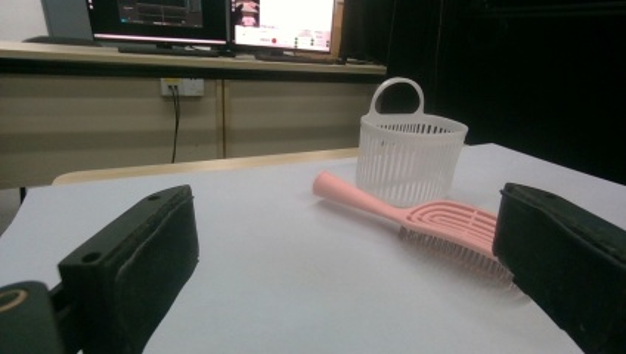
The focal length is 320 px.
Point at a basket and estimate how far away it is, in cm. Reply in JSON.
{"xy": [409, 143], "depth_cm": 34.3}
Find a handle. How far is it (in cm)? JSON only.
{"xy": [331, 188], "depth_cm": 35.7}
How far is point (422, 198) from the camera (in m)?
0.376
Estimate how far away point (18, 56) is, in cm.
103.3
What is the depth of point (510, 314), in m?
0.240
